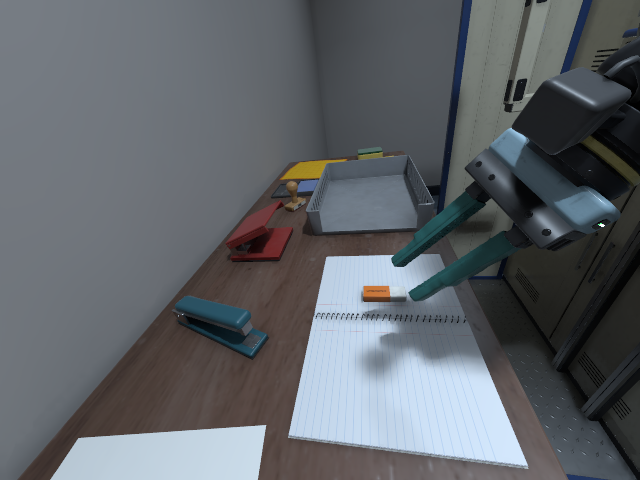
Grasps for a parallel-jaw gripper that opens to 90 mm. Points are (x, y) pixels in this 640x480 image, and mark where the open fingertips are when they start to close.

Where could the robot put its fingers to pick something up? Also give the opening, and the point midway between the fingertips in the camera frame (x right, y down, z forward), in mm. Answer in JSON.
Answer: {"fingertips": [[358, 301], [410, 289]], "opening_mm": 81, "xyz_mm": [96, 83, 370]}

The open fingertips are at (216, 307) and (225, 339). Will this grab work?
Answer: No

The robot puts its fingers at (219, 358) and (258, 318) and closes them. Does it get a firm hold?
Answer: No

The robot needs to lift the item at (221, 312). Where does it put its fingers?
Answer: [[200, 342], [233, 303]]

